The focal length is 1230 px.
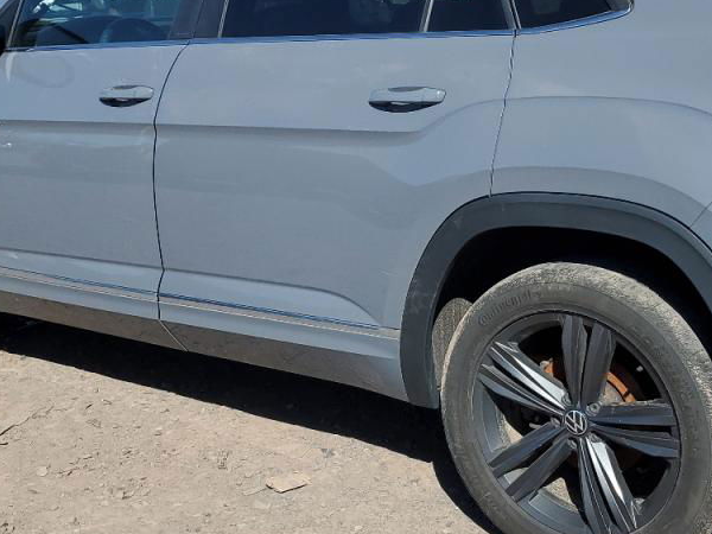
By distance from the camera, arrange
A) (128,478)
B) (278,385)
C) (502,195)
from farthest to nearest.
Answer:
(278,385)
(128,478)
(502,195)

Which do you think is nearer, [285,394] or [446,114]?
[446,114]

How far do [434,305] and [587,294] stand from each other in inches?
19.2

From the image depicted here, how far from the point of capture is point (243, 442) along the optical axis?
436cm

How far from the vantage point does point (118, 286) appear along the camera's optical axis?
13.7 feet

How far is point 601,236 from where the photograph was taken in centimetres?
318

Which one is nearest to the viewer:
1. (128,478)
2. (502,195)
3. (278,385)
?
(502,195)

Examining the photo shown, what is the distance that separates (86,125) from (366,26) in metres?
1.10

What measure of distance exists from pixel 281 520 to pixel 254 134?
1173 millimetres

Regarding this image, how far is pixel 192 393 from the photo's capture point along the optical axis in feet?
16.0

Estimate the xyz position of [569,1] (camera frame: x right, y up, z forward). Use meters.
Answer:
(0.56, 0.69, 3.17)

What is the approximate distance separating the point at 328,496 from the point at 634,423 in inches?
46.7

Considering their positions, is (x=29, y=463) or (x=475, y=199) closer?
(x=475, y=199)

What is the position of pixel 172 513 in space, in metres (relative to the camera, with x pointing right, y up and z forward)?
(-0.57, -0.76, 3.84)

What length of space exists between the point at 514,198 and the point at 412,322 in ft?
1.69

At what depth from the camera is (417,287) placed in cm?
340

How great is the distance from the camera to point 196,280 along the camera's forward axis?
394 centimetres

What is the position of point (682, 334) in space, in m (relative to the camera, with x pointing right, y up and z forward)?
(0.80, -0.16, 2.96)

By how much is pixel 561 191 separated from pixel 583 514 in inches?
35.4

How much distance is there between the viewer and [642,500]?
10.8 ft

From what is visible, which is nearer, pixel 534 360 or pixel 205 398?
pixel 534 360

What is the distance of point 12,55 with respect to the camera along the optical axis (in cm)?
445

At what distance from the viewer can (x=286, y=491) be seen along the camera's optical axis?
13.0 feet
